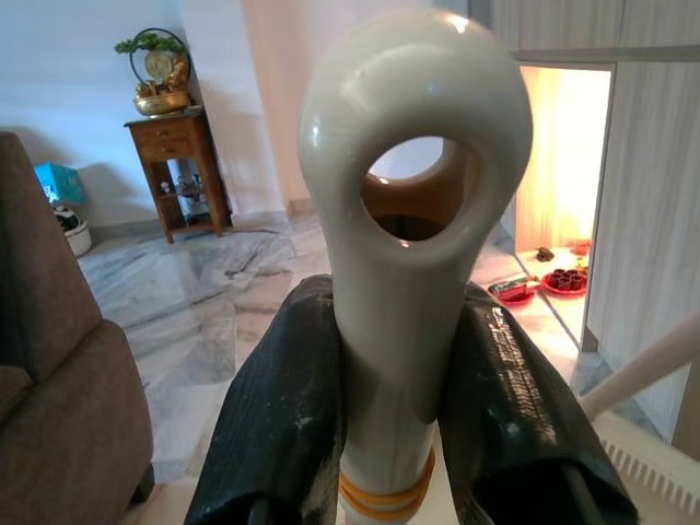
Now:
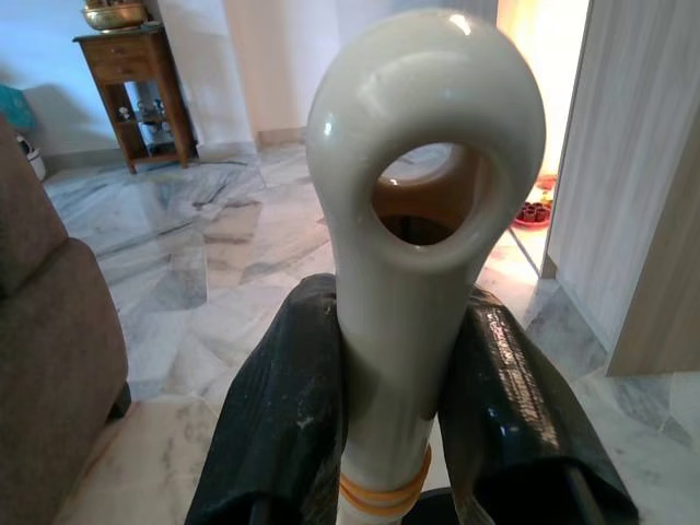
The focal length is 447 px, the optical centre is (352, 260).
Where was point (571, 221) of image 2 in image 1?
[610, 292]
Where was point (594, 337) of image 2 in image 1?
[646, 418]
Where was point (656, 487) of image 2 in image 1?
out of view
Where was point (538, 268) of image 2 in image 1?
[578, 341]
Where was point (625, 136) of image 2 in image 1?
[660, 208]
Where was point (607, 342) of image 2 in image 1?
[662, 426]
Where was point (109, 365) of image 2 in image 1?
[134, 449]
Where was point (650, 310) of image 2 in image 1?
out of view
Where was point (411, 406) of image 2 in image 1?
on the gripper
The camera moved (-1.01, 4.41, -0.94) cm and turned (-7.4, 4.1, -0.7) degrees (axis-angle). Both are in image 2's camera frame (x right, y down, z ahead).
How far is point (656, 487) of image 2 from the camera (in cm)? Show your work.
In image 1: out of view, so can't triangulate
Estimated depth ≈ 80.6 cm
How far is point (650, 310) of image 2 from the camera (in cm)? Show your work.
In image 1: out of view, so can't triangulate
Estimated depth ≈ 89.2 cm
